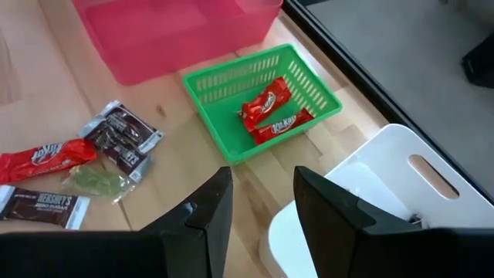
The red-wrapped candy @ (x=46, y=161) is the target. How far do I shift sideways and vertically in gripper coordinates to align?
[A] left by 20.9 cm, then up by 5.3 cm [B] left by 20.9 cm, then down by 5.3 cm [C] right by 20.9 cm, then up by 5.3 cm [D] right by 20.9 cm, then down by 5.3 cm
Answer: [B] left by 20.9 cm, then down by 5.3 cm
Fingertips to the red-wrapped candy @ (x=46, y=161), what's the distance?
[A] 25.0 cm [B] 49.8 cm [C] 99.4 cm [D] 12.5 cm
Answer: [A] 25.0 cm
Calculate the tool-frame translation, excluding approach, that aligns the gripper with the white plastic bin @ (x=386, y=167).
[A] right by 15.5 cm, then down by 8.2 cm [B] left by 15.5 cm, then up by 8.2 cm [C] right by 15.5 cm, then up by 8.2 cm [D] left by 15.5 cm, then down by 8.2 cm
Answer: [A] right by 15.5 cm, then down by 8.2 cm
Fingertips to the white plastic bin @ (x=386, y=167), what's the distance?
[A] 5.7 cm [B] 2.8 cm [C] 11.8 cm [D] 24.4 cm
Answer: [D] 24.4 cm
